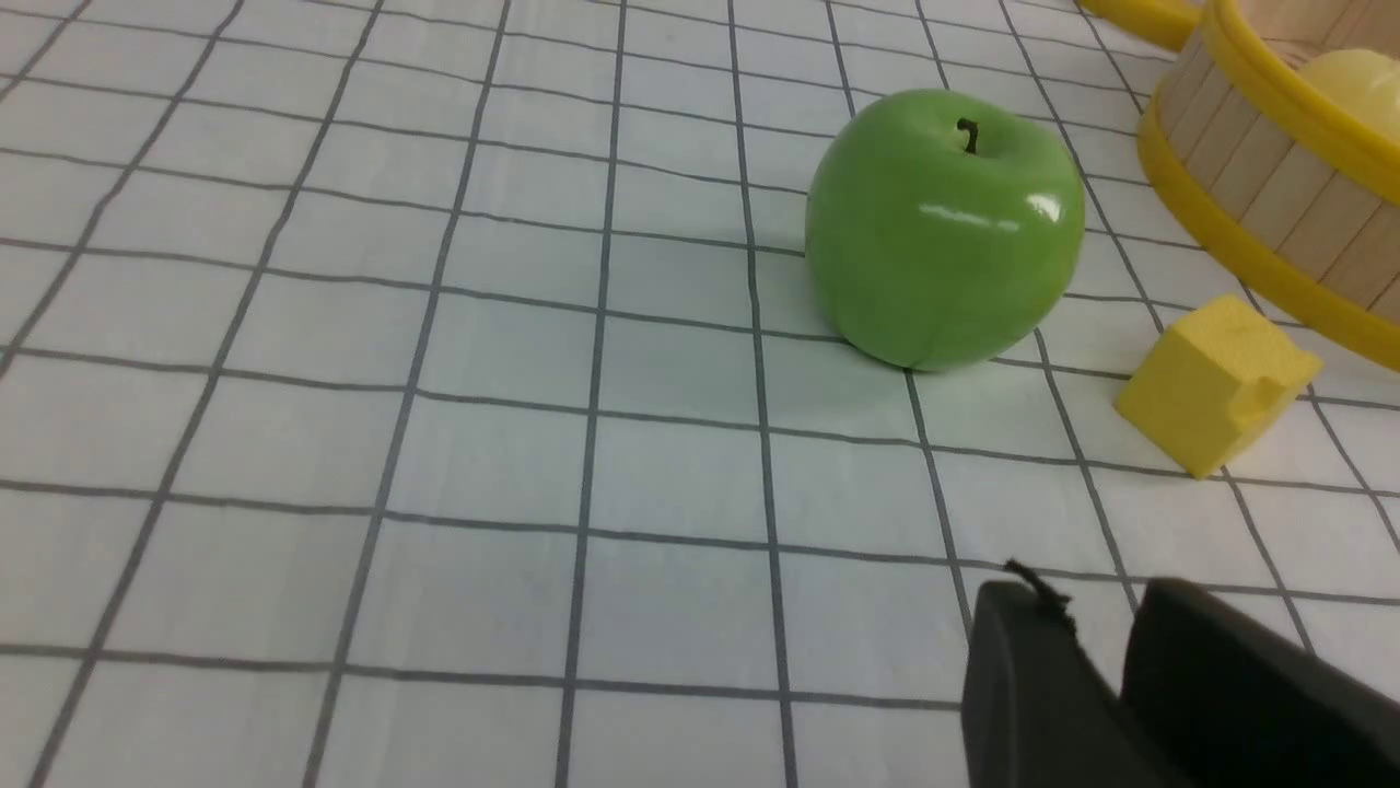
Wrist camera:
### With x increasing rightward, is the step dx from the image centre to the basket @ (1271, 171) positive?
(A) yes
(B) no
A

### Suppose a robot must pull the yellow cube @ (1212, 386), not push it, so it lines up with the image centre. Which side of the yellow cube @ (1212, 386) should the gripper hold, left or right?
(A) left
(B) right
A

